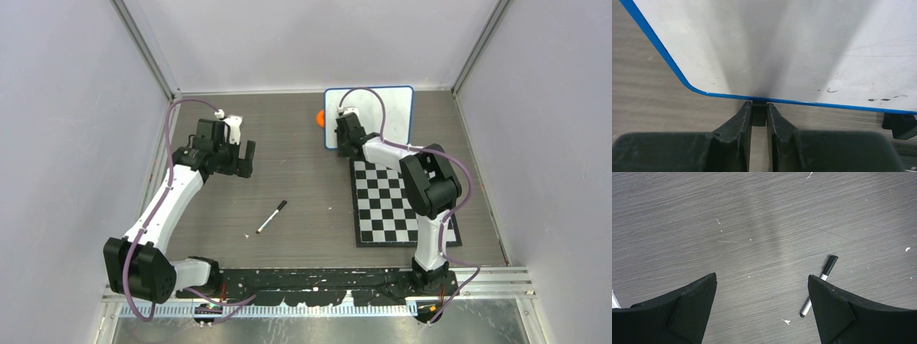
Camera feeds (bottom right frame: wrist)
Q: What's the distance between the gripper's fingertips and the marker at <829, 266>?
A: 195mm
